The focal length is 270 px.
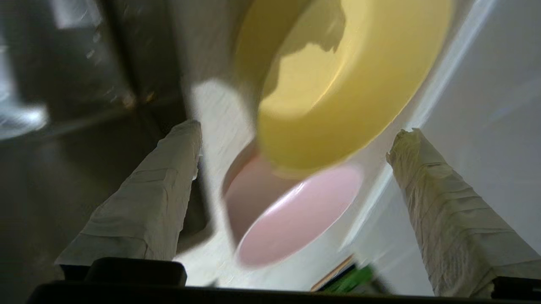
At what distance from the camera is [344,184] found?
0.284 metres

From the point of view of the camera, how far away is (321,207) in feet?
0.937

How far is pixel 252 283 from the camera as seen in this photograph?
401 millimetres

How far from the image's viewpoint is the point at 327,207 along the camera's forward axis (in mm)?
285

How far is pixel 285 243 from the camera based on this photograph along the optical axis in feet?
0.885

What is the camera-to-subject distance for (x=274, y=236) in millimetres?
272

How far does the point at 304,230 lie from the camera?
28.0 cm

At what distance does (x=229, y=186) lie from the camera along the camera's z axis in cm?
23.2
